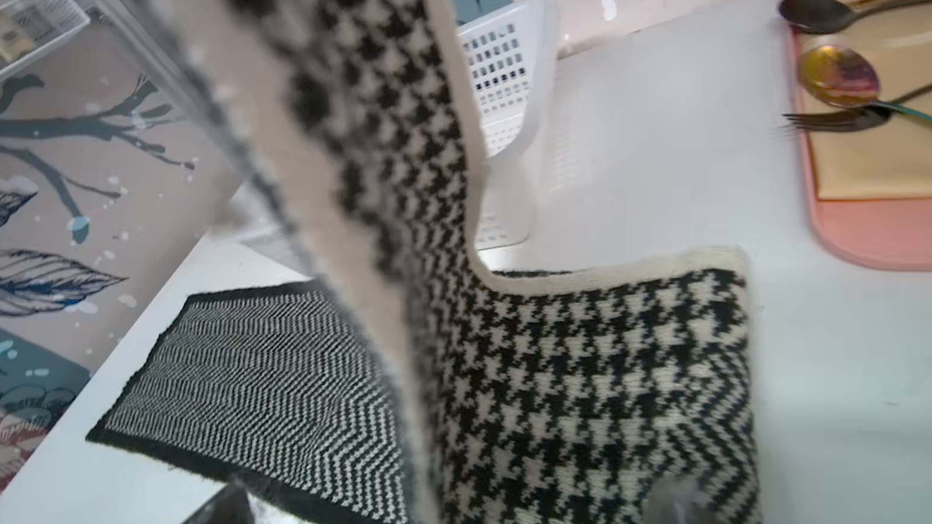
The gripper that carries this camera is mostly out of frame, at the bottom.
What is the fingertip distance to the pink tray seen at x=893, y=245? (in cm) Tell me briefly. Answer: 28.2 centimetres from the fingertips.
